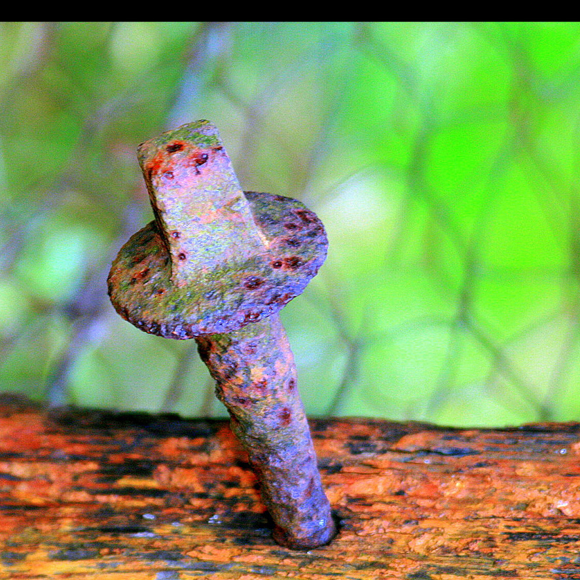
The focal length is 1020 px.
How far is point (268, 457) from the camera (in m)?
0.15
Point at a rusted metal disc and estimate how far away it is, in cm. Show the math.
Position in the image: (220, 285)
Edges: (115, 308), (325, 243)
Size in pixels = √((325 - 115)² + (308 - 243)²) = 220 px
Actual size ≈ 2.8 cm
Distance from the camera = focal length × actual size / size in pixels = 1020 × 2.8 / 220 = 13.0 cm
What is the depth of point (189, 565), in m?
0.16
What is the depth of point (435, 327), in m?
0.20
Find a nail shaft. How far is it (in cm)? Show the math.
Position in the image: (272, 427)
Edges: (239, 330), (312, 546)
Size in pixels = √((312 - 239)² + (546 - 330)²) = 228 px
Actual size ≈ 3.3 cm
Distance from the camera = focal length × actual size / size in pixels = 1020 × 3.3 / 228 = 14.8 cm
